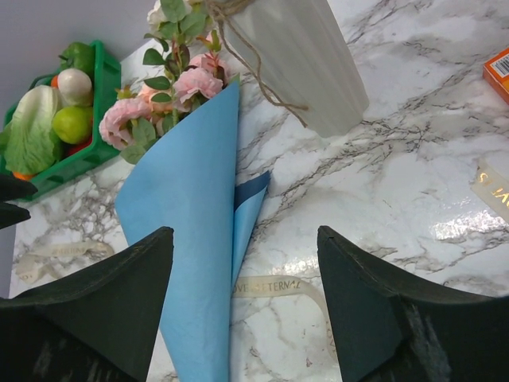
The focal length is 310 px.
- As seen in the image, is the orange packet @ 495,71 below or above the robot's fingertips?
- above
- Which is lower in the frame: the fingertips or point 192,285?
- point 192,285
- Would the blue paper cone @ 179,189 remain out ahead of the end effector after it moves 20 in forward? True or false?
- false
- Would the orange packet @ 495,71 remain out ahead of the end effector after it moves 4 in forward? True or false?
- true
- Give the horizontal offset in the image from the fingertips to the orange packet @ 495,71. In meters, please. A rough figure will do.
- 0.23 m to the right
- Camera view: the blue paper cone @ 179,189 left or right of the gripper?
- left
